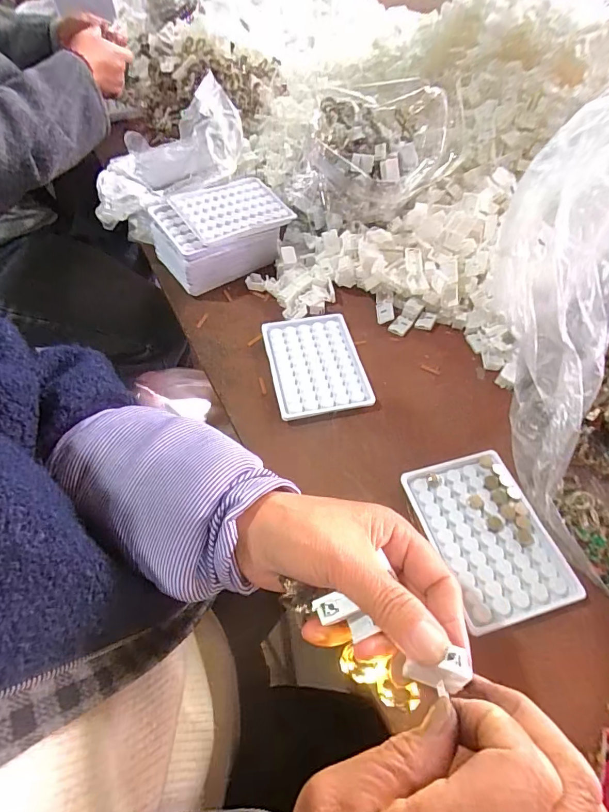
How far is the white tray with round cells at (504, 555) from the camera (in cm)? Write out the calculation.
Opposite edges: (454, 459), (531, 619)
Physical span ≈ 14.6 cm
Apparent span = √((531 - 454)² + (619 - 459)²) = 178 px
Focal length ≈ 410 px
Depth = focal length × physical span / apparent span = 410 × 14.6 / 178 = 33.6 cm
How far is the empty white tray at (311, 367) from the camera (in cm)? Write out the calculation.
Opposite edges: (309, 317), (331, 414)
Physical span ≈ 10.6 cm
Apparent span = √((331 - 309)² + (414 - 317)²) = 99 px
Depth = focal length × physical span / apparent span = 410 × 10.6 / 99 = 43.9 cm
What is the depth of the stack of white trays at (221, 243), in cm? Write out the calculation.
Opposite edges: (157, 259), (284, 203)
Physical span ≈ 17.4 cm
Apparent span = √((284 - 157)² + (259 - 203)²) = 139 px
Depth = focal length × physical span / apparent span = 410 × 17.4 / 139 = 51.3 cm
